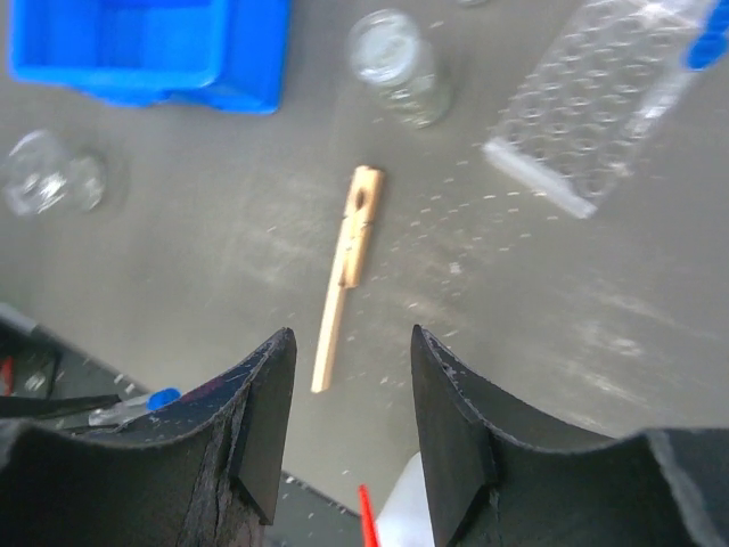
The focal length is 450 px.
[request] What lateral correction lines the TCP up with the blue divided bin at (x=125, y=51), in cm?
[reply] Left by 21.6 cm.
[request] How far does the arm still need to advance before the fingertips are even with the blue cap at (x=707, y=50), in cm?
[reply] 12.0 cm.
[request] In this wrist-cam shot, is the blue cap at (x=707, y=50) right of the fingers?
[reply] Yes.
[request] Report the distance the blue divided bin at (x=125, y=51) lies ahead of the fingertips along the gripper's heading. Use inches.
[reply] 13.5 in.
